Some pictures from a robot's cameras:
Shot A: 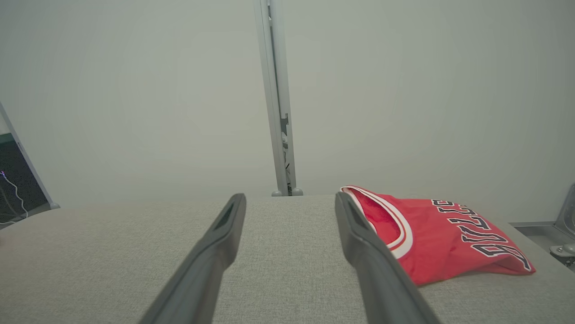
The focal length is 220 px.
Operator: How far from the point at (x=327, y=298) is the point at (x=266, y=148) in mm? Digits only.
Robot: 556
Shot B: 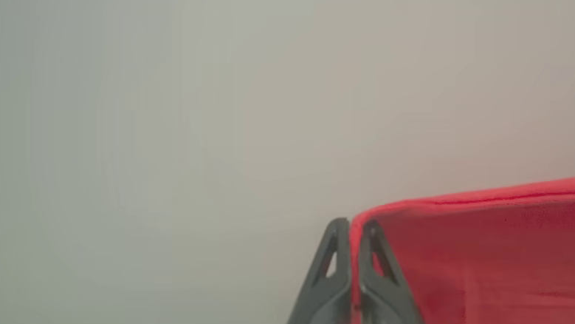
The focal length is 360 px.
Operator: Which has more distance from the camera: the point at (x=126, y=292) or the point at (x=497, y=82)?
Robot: point at (x=126, y=292)
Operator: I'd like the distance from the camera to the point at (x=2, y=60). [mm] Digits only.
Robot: 267
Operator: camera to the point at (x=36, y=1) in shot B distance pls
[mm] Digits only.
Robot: 251
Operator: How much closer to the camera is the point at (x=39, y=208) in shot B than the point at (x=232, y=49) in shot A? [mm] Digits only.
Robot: 303
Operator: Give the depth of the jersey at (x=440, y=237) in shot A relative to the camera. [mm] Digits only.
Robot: 268
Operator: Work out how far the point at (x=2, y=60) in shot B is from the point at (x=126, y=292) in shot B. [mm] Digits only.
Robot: 204
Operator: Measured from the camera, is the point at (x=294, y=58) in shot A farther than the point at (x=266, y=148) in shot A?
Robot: no
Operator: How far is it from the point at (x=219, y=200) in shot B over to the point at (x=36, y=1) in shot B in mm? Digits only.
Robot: 166
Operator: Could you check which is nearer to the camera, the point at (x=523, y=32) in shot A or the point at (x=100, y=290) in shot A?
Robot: point at (x=100, y=290) in shot A
